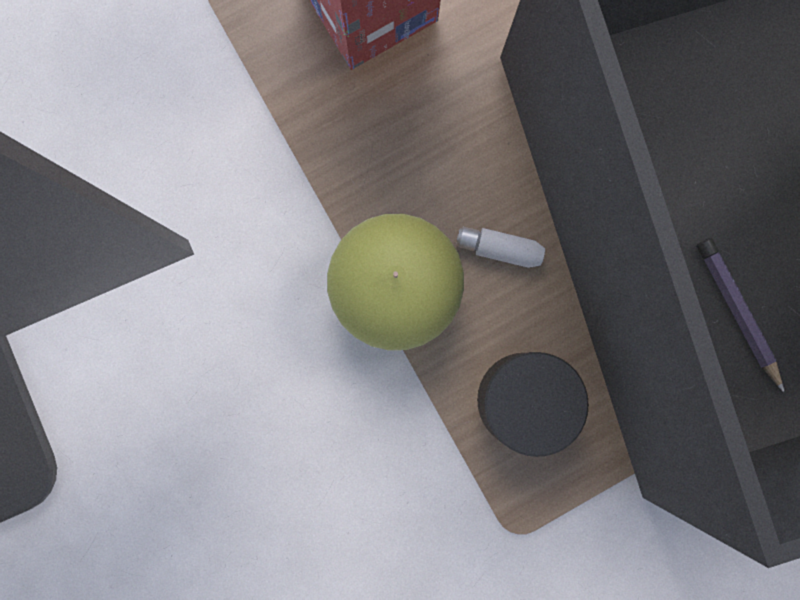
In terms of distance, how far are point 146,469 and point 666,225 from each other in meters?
0.35

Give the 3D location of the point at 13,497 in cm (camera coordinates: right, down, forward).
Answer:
(-24.1, 12.3, 49.4)

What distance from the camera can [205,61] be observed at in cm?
52.6

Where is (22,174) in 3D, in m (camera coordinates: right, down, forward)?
(-0.103, -0.034, 0.216)

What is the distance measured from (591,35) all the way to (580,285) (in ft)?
0.60

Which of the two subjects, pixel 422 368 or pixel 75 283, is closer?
pixel 75 283

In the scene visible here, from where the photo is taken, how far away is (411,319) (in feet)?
1.45

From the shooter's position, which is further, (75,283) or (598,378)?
(598,378)

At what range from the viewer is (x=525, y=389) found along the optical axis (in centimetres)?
46.3

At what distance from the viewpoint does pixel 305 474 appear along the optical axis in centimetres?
50.6

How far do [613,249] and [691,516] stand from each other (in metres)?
0.15

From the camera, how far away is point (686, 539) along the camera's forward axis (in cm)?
50.5

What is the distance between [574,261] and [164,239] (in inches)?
10.23

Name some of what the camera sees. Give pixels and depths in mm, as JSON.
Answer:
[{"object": "pencil", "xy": [739, 309], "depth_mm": 500}]

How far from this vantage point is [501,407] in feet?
1.52

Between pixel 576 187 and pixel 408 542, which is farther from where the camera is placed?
pixel 408 542

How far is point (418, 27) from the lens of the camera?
516 mm

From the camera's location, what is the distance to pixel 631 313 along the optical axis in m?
0.41
